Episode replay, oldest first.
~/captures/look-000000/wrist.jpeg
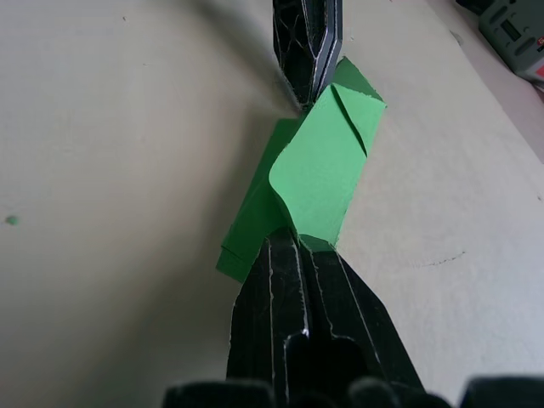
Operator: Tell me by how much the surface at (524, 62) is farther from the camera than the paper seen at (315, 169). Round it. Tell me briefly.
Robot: 8 inches behind.
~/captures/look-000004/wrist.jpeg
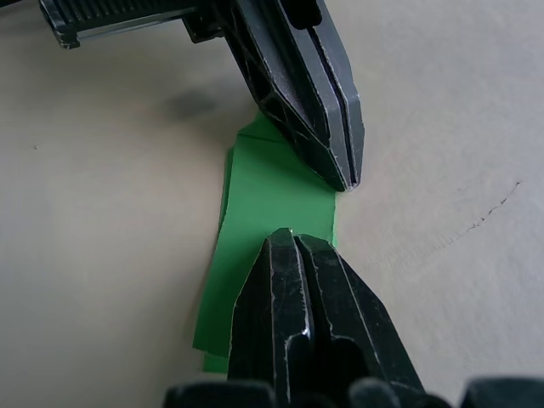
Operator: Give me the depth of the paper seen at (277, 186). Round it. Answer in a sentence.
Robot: That's 5 inches.
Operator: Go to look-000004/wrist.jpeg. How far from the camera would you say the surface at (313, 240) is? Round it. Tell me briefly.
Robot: Around 4 inches.
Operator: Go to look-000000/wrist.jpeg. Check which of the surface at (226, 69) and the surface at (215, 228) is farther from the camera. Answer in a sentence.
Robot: The surface at (226, 69) lies farther out.
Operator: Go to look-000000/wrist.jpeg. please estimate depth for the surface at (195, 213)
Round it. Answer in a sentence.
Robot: It's roughly 4 inches from the lens.
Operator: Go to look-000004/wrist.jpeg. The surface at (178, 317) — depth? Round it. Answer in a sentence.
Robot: It's 4 inches away.
